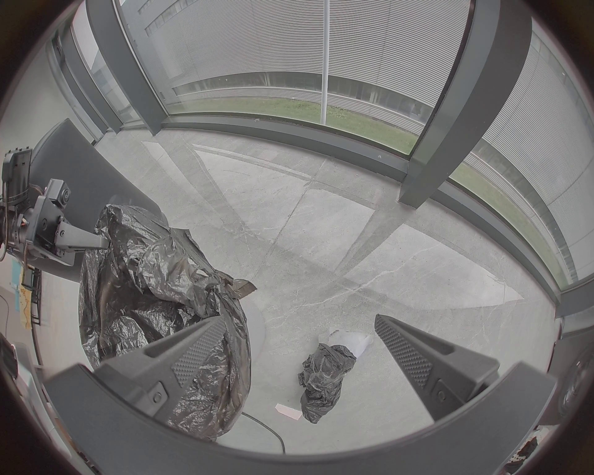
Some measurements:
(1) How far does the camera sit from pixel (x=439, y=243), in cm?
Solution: 37.2
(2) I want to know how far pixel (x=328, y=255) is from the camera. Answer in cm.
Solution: 38.4
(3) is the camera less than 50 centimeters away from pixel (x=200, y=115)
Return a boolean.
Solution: False
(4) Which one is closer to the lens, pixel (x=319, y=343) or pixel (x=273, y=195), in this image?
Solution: pixel (x=319, y=343)
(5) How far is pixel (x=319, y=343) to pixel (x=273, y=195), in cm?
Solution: 39.5
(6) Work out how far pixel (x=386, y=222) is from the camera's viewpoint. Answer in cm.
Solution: 40.8
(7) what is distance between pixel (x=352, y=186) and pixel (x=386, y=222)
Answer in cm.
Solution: 15.0
